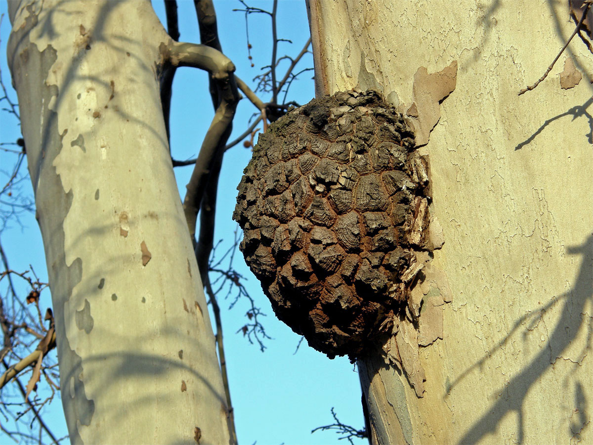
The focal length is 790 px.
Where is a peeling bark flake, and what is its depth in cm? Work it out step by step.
Location: (430, 98)
Edges: (416, 144), (453, 60)
Size in pixels = sqrt((453 - 416)^2 + (144 - 60)^2) = 92 px
Physical size: about 15.0 cm
Distance from the camera = focal length * physical size / size in pixels = 790 * 15.0 / 92 = 128.8 cm
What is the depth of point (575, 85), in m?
1.191
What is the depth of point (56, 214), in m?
1.478
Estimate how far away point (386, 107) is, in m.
1.363
